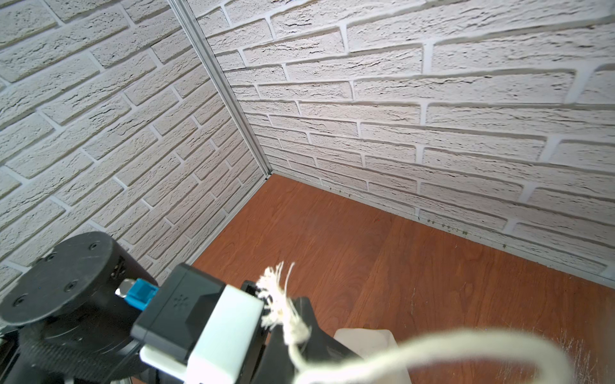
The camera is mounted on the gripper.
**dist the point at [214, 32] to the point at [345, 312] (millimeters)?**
757 mm.

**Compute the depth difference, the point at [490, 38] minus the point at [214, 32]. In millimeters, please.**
-317 mm.

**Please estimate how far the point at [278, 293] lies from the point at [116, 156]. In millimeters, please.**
705 mm.

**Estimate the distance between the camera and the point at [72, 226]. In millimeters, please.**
551 mm.

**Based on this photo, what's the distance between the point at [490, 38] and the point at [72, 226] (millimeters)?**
914 mm.

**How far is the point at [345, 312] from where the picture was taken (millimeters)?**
486 mm.

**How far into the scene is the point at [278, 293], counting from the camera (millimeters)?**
87 mm.

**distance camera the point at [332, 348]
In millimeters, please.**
78 mm.

